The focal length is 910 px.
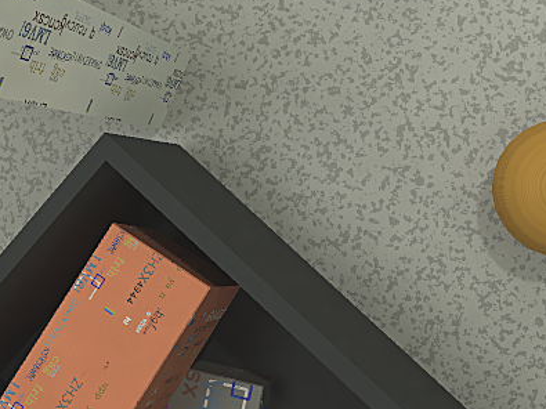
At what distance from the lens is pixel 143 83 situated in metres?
0.532

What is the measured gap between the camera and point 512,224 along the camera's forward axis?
1.620 ft

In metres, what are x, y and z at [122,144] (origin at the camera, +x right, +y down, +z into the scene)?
(-0.077, -0.031, 0.478)

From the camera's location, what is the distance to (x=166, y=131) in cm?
59.1

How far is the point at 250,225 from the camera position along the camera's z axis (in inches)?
21.26

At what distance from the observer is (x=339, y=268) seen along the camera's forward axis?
22.36 inches

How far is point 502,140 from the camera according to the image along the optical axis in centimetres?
54.5

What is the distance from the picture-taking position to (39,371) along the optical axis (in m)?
0.492

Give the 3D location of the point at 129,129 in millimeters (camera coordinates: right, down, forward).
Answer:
(-92, -49, 596)

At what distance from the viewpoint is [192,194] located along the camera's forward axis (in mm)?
500

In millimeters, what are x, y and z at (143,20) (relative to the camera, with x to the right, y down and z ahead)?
(-84, -119, 593)

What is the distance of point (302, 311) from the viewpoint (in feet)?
1.504
